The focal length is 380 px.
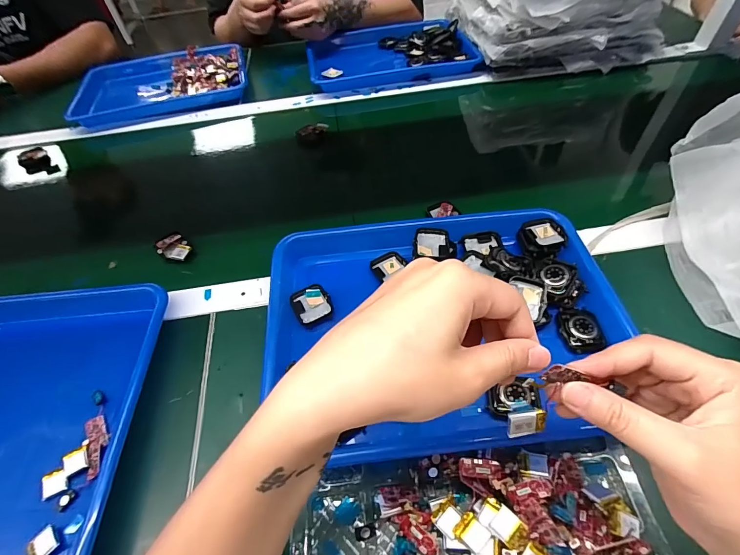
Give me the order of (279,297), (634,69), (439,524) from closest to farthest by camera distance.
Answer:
1. (439,524)
2. (279,297)
3. (634,69)

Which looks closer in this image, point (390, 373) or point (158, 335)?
point (390, 373)

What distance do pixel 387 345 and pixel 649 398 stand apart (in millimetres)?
172

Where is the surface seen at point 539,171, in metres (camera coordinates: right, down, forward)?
(0.861, -0.539, 1.940)

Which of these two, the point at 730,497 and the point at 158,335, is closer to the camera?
the point at 730,497

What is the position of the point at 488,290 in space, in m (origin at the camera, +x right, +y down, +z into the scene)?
(0.054, 0.006, 0.176)

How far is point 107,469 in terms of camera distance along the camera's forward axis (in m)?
0.309

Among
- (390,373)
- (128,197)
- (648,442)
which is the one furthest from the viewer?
(128,197)

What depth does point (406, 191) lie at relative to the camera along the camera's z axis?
1509mm

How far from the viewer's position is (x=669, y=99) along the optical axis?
789 mm

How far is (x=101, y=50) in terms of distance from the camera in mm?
908

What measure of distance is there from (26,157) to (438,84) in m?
0.732

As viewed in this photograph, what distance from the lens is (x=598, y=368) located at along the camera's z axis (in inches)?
7.94

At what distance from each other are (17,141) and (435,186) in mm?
1285

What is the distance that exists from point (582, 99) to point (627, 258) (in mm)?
460

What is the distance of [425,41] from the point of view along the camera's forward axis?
0.789 metres

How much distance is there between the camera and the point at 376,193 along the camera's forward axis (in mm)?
1396

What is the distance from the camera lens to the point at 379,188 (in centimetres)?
139.5

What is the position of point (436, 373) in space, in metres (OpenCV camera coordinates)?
(0.028, 0.040, 0.160)

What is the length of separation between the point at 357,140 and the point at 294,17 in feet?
1.642

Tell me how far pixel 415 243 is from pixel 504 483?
23.3cm

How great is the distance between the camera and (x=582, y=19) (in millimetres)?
653

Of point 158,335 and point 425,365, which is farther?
point 158,335
